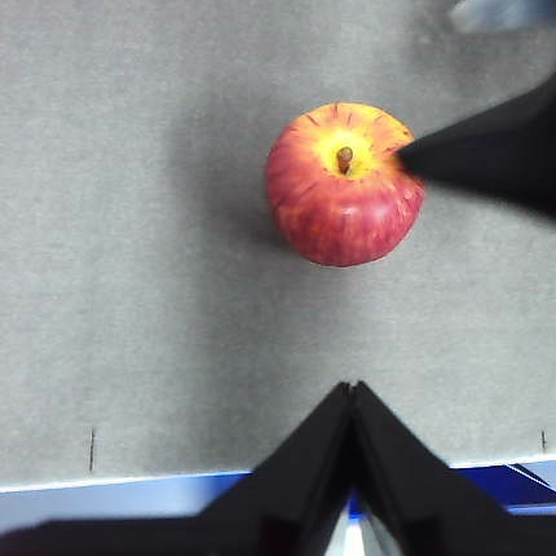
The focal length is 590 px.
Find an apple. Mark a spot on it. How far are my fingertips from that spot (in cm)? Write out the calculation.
Where the fingertips would meet: pixel (355, 423), depth ≈ 12.3 cm
Apple: pixel (345, 201), depth ≈ 24.4 cm
Ahead = object depth - fingertip depth = 24.4 - 12.3 = 12.1 cm
Right of the fingertips ≈ -0.3 cm
Down from the fingertips ≈ -6.4 cm
Total distance = √(ahead² + right² + down²) = √(12.1² + (-0.3)² + (-6.4)²) = 13.7 cm
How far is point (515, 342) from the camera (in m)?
0.321
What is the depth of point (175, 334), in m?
0.285
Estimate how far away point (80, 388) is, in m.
0.271
